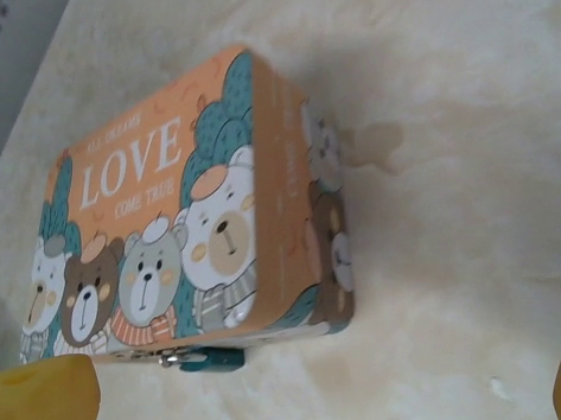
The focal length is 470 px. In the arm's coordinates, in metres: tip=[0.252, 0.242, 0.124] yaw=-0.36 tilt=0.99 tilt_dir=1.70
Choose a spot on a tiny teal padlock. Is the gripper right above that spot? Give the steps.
Tiny teal padlock: at (208, 358)
Going straight down, the gripper lands at: (497, 380)
Gap right in the image ≈ -0.136 m
Gap up in the image ≈ 0.012 m
Image right, in the arm's axes = (cos(yaw), sin(yaw)) = (cos(-0.36), sin(-0.36)) = (0.936, -0.352)
Image up, in the arm's axes = (-sin(yaw), cos(yaw)) = (0.352, 0.936)
Move = gap right * image right + gap up * image up = -0.136 * (0.936, -0.352) + 0.012 * (0.352, 0.936) = (-0.123, 0.059) m
Target = tip + move = (0.252, 0.242) + (-0.123, 0.059) = (0.129, 0.301) m
Distance to move = sqrt((-0.123)^2 + 0.059^2) = 0.136 m
Lined up (within 0.02 m)? 0.136 >= 0.02, so no
